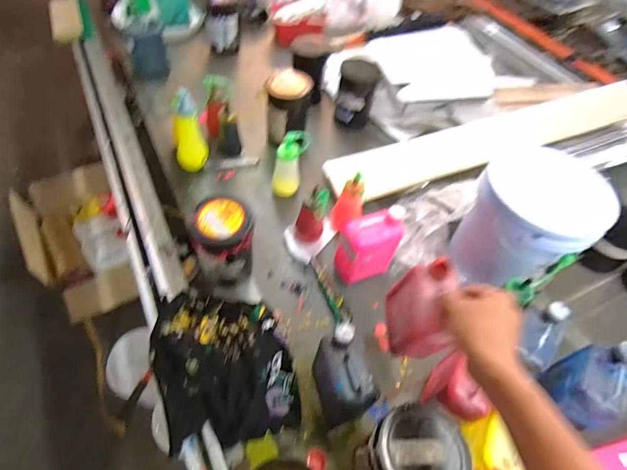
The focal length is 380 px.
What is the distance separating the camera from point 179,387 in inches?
22.69

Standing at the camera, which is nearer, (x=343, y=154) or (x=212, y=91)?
(x=212, y=91)

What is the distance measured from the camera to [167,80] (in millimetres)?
1084

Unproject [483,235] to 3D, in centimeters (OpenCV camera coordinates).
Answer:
(29.5, 0.1, 68.6)

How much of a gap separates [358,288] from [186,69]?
2.760 ft

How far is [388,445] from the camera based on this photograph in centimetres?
45.7

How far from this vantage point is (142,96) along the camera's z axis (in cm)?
104.3

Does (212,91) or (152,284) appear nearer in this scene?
(152,284)

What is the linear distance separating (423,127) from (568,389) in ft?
2.263

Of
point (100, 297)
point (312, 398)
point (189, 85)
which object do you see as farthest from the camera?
point (100, 297)

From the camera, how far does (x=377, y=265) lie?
730 millimetres

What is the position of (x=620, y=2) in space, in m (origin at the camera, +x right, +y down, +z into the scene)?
(1.215, -0.925, 1.590)

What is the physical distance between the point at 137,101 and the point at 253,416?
2.904 feet

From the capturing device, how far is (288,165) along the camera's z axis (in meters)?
0.840

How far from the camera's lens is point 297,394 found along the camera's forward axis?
624 millimetres

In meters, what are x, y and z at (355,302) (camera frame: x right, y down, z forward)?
(0.079, 0.131, 0.744)

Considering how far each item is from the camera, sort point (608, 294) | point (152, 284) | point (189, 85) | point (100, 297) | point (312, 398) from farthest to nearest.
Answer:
point (100, 297) > point (189, 85) > point (608, 294) > point (152, 284) > point (312, 398)

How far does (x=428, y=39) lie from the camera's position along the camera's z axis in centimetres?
112.3

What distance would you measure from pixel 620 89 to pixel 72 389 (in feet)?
6.144

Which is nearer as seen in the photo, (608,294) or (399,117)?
(608,294)

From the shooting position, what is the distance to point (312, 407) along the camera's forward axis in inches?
24.43

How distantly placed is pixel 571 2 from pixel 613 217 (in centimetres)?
230.2

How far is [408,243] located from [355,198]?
0.561 ft
